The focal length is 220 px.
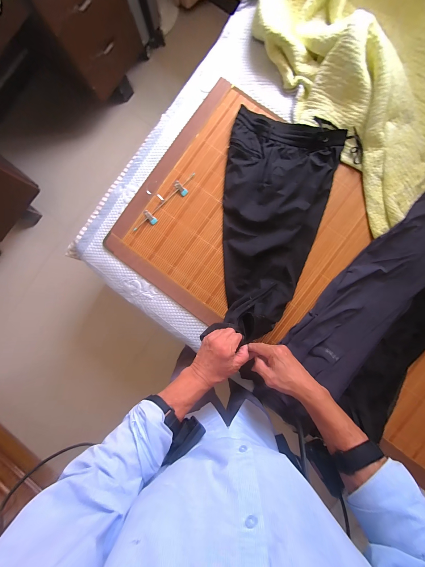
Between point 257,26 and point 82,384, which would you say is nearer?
point 257,26

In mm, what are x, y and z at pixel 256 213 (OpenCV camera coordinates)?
(150, -240, 742)

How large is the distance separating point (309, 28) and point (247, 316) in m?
1.00

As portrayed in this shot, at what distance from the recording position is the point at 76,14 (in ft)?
2.76

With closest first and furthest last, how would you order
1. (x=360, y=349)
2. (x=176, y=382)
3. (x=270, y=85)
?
(x=176, y=382)
(x=360, y=349)
(x=270, y=85)

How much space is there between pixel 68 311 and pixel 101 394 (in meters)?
0.64

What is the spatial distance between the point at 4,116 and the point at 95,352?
1523mm

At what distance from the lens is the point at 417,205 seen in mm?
702

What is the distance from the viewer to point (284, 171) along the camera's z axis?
731 millimetres

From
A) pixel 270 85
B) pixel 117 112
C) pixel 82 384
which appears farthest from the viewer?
pixel 82 384

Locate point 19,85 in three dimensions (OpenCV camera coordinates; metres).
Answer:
(-1.061, -1.088, 1.193)

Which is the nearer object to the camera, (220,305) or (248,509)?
(248,509)

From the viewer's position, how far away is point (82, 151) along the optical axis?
131.3cm

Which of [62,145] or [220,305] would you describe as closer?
[220,305]

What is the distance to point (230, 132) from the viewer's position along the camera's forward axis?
2.540ft

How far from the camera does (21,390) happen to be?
1.40 metres

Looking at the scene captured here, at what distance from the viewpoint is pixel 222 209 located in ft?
2.56

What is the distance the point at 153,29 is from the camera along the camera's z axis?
3.961 feet

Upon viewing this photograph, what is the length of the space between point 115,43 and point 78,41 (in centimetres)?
20.2

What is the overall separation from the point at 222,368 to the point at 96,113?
5.221 feet

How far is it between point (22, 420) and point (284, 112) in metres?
2.19

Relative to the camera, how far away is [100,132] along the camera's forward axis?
129.5cm

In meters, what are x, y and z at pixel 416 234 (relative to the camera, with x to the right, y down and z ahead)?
(0.639, -0.152, 0.679)
